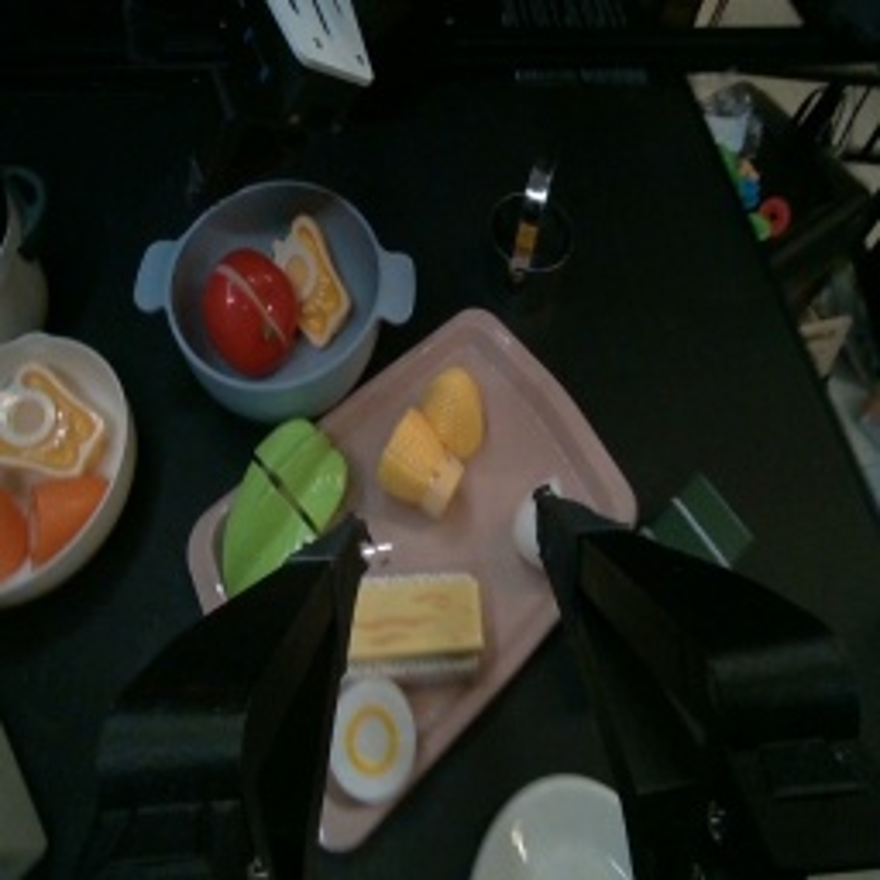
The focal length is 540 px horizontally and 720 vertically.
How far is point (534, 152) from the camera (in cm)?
45.9
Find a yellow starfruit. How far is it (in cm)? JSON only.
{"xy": [431, 438], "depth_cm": 31.5}
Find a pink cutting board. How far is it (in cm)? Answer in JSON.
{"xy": [520, 414], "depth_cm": 35.9}
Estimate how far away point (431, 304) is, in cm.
39.2
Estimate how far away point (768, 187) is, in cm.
79.3
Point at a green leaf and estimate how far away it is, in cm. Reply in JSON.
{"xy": [290, 493], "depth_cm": 28.7}
